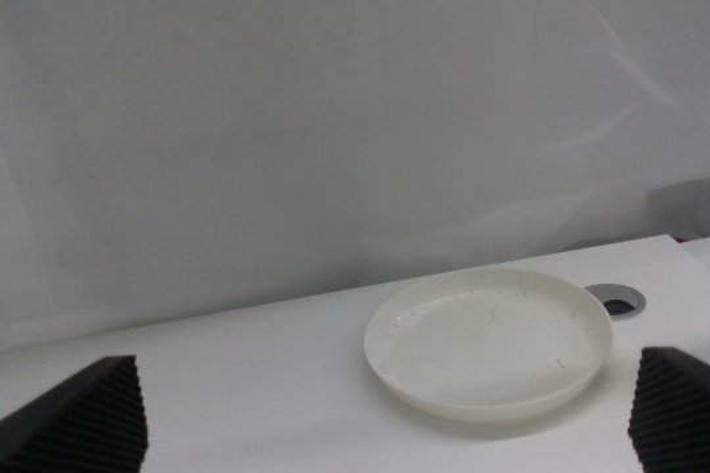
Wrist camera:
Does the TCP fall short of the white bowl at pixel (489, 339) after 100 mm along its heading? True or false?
true

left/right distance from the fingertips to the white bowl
right by 88 mm

